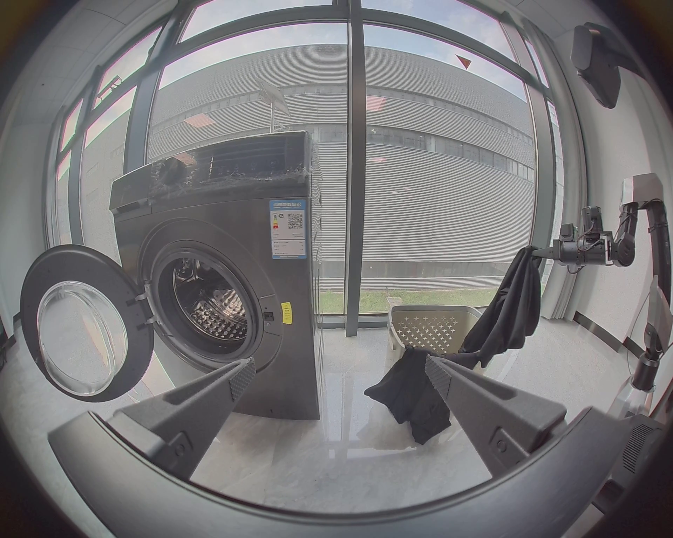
In this picture, how far from the camera is the spot at <268, 267>? Tell me briefly. -> Approximately 350 millimeters.
What distance is there between the spot at <342, 303> and the spot at <363, 296>? Tell me briefly. -> 134 millimeters or so.
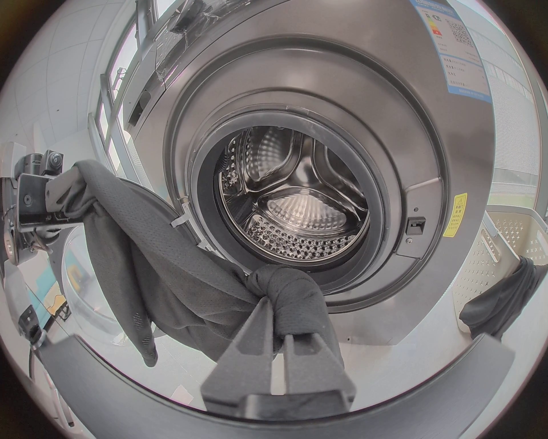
In this picture, how far from the camera is the spot at <400, 184>? Tell me briefly. -> Approximately 120 millimeters.
What distance is there between the spot at <242, 252> and the spot at <400, 184>? Tell me briefly. -> 327 millimeters or so.
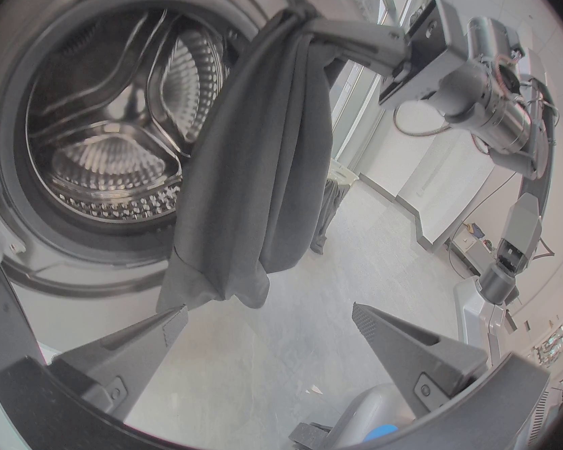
In this picture, how far from the camera is the spot at <305, 270>? Tell me briefly. -> Approximately 748 millimeters.
What distance is there between the spot at <364, 182> and the spot at <409, 180>? Tell me briefly. -> 681 millimeters or so.
